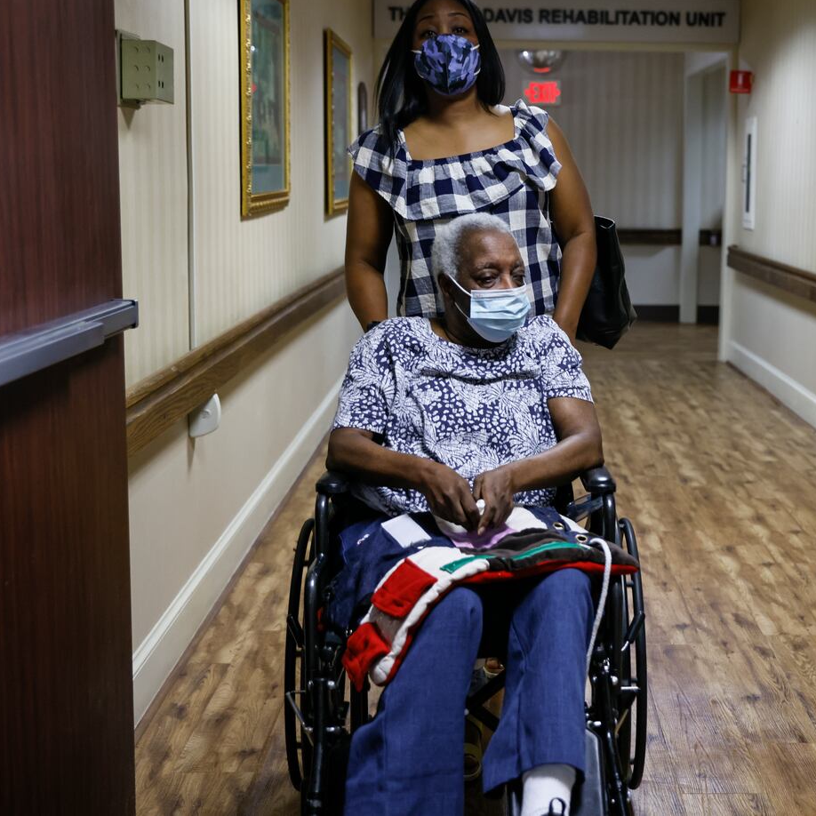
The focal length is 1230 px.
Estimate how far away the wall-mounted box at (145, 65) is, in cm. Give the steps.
Edges: (136, 36), (136, 107)
Actual size ≈ 15.8 cm
Size in pixels = 107 − 36 = 71 px
Distance = focal length × actual size ÷ size in pixels = 1230 × 15.8 ÷ 71 = 273.7 cm
